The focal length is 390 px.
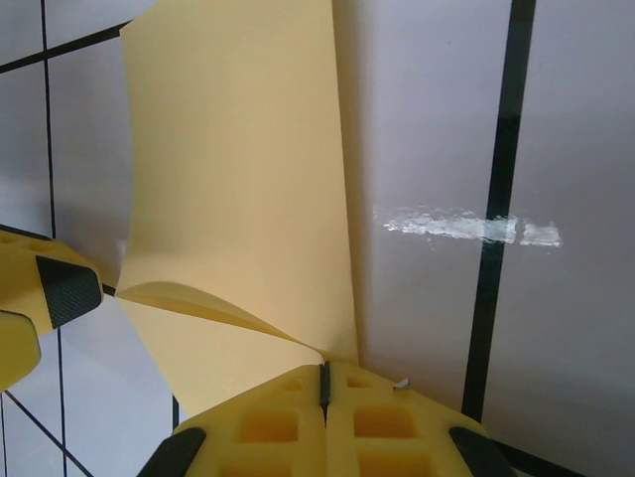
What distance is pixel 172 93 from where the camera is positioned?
12.4 cm

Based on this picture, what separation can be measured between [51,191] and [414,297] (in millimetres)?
186

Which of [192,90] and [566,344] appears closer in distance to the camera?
[566,344]

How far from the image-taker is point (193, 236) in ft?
0.407

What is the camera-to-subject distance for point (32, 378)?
0.229 m

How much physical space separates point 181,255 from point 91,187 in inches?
2.63

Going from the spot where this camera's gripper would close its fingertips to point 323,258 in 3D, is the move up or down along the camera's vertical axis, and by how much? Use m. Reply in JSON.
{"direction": "up", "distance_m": 0.030}

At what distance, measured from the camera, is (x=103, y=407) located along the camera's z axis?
0.177 meters

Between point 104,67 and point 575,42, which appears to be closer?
point 575,42

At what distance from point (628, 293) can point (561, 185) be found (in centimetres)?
2.0

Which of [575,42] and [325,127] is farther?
[325,127]

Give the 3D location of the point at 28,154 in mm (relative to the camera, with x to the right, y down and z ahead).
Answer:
(-149, -45, 200)

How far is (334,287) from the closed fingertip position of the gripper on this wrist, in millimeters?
24

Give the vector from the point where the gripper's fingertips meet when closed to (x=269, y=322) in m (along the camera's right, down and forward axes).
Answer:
(-0.015, -0.012, 0.015)

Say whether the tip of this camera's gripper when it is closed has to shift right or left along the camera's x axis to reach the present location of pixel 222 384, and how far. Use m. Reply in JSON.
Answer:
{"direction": "left", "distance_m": 0.032}

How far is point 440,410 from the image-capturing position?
0.222ft

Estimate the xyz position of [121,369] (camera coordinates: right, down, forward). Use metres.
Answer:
(-0.082, 0.053, 0.164)

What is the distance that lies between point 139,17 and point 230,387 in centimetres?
12.6

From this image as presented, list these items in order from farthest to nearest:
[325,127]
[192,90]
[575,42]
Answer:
[192,90], [325,127], [575,42]

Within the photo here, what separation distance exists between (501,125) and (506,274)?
0.090ft

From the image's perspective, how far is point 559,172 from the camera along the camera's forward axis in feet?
0.217

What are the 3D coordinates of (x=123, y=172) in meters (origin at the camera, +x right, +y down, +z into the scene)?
(-0.074, -0.027, 0.148)

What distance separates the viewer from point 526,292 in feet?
0.233

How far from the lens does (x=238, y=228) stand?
0.366 feet

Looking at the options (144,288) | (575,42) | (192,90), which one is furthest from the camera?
(144,288)

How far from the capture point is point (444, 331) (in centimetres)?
8.1
